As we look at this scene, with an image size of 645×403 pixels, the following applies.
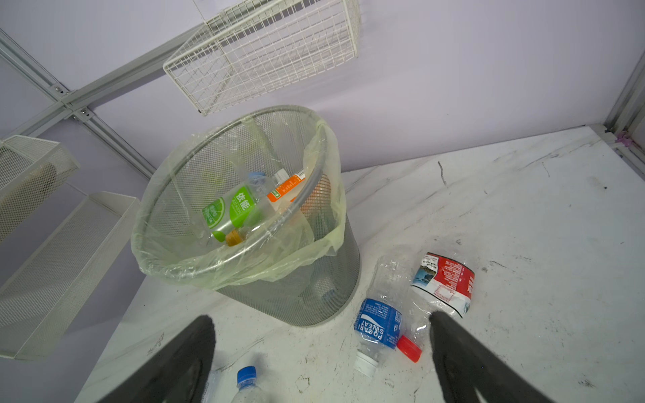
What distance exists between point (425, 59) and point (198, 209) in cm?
48.3

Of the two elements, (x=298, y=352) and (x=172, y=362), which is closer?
(x=172, y=362)

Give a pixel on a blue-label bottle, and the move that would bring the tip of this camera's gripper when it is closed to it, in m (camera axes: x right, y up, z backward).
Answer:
(378, 324), offset (0.085, -0.120, -0.229)

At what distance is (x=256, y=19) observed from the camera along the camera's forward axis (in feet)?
1.288

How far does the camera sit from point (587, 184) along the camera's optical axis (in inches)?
15.42

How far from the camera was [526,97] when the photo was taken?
454 mm

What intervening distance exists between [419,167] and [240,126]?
41.2 centimetres

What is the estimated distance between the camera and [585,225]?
1.176ft

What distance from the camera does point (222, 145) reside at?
388 millimetres

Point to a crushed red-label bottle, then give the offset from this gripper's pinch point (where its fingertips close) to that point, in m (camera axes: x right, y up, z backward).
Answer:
[443,283], offset (0.192, -0.073, -0.252)

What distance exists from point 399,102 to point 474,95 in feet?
0.481

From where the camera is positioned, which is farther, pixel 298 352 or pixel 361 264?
pixel 361 264

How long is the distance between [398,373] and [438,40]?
1.697ft

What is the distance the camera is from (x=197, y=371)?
8.5 cm

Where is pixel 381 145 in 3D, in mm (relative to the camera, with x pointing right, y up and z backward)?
(162, 123, -581)

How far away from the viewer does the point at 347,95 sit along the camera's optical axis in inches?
19.60

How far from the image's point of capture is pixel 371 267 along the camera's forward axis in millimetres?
443

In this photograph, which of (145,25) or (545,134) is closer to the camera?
(145,25)

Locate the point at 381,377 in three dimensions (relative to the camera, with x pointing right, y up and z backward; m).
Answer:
(0.093, -0.251, -0.336)
